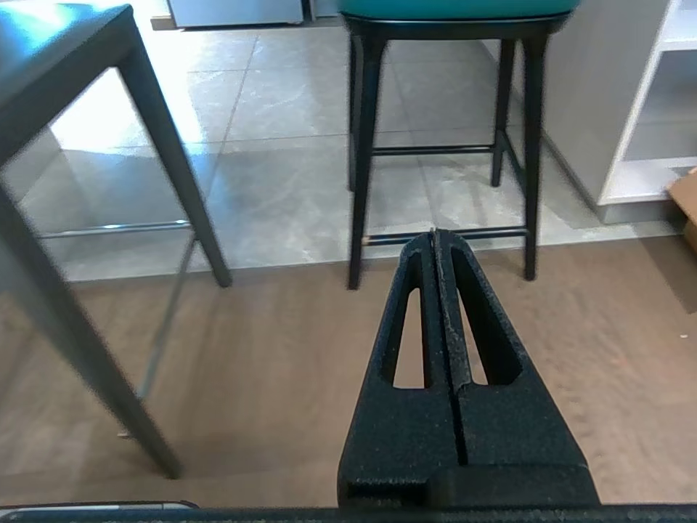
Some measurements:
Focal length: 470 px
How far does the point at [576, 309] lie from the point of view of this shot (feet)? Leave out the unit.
3.2

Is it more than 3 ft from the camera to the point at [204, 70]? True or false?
True.

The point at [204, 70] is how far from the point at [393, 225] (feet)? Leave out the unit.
4.2

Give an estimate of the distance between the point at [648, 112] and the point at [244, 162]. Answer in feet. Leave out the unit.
3.9

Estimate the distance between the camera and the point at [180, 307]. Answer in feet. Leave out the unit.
3.5

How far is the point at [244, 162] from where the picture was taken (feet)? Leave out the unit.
4.9

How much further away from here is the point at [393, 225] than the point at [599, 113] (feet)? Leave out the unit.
0.7

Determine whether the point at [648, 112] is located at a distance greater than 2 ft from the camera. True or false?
True.

